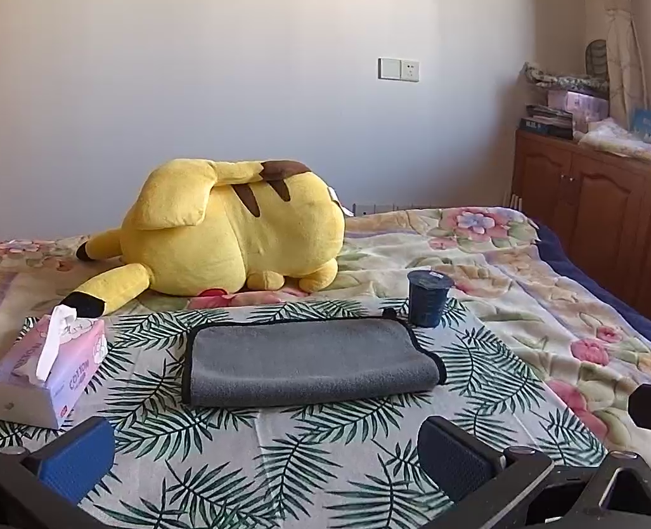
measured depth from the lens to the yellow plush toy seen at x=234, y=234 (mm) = 758
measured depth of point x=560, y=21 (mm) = 1772
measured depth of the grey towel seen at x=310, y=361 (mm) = 539
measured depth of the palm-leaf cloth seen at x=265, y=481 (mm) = 372
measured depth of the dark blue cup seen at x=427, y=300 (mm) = 647
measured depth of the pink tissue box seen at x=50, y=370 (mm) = 408
